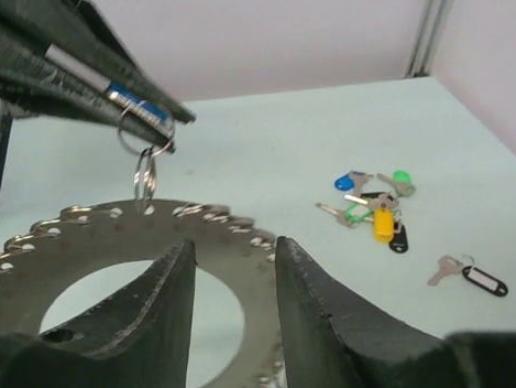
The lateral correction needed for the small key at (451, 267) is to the right.
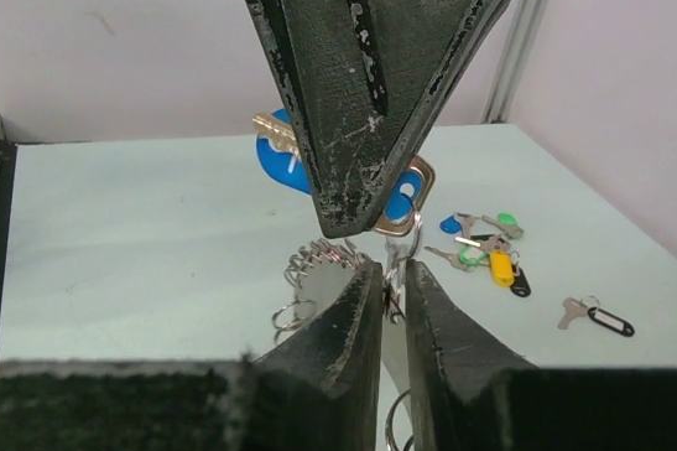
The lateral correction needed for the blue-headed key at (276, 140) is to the left.
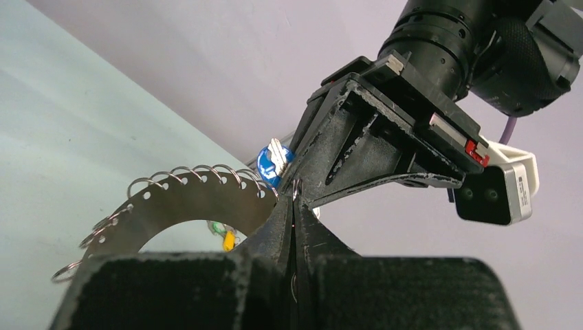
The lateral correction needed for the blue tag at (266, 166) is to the left.
